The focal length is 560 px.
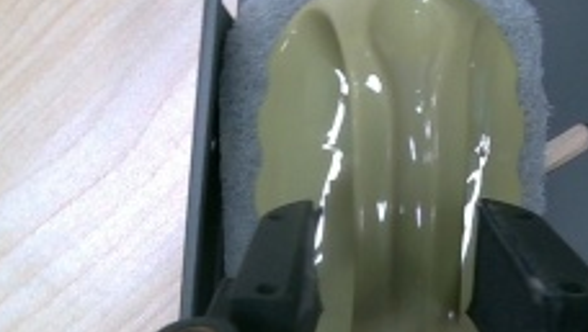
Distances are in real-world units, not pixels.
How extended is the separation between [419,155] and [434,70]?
15mm

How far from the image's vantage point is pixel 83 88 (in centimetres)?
16.2

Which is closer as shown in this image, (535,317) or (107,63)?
(535,317)

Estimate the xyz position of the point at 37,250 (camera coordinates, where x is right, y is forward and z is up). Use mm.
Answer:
(-73, 166, -25)

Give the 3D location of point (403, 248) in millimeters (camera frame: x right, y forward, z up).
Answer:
(19, 96, -14)

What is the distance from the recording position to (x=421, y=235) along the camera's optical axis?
0.096m

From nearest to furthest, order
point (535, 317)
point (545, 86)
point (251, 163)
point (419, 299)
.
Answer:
point (535, 317) < point (419, 299) < point (251, 163) < point (545, 86)

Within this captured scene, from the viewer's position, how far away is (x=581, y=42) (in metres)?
0.154

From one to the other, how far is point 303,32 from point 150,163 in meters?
0.073

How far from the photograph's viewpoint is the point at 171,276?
165mm

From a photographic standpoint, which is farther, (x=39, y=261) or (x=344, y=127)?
(x=39, y=261)

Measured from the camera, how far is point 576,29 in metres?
0.154

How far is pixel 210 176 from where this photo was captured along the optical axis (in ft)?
0.373

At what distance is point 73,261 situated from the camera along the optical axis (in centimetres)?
16.6

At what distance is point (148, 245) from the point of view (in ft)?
0.539

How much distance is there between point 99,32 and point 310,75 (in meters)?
0.082

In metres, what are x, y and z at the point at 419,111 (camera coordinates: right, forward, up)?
(0.022, 0.097, 0.009)

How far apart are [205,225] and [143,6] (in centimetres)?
7.7

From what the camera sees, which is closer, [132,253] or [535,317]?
[535,317]

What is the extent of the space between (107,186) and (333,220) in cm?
8.9

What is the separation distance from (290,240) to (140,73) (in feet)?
0.304

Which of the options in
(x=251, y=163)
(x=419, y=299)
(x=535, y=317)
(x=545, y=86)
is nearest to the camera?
(x=535, y=317)

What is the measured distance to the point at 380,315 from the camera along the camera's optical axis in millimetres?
97
